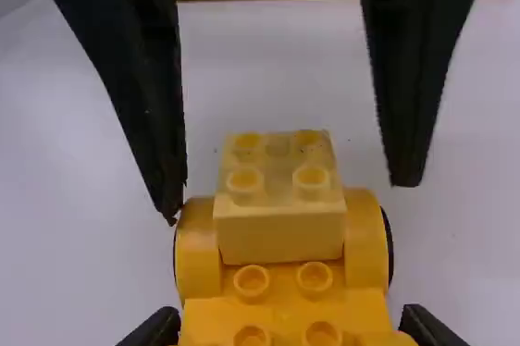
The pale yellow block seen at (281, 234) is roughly 32 mm across.
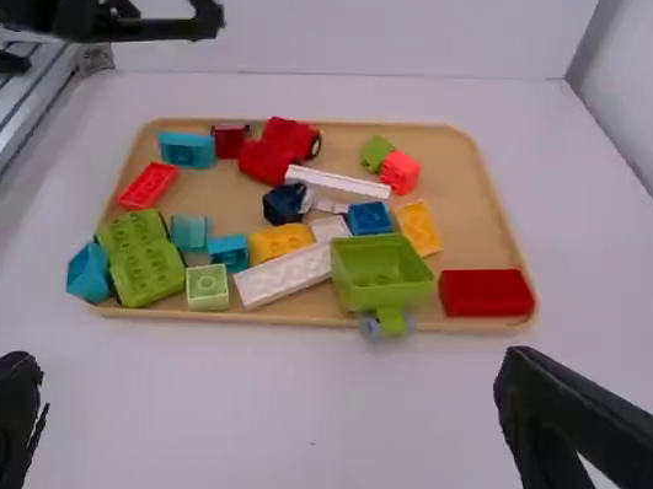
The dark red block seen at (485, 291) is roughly 38 mm across.
